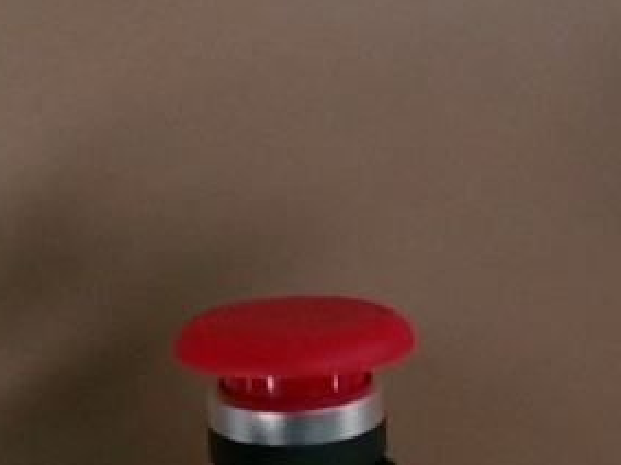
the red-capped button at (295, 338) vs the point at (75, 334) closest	red-capped button at (295, 338)
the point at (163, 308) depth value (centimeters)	42
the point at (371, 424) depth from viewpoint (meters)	0.13
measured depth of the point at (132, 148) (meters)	0.40
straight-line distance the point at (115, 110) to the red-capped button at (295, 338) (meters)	0.29
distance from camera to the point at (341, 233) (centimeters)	41
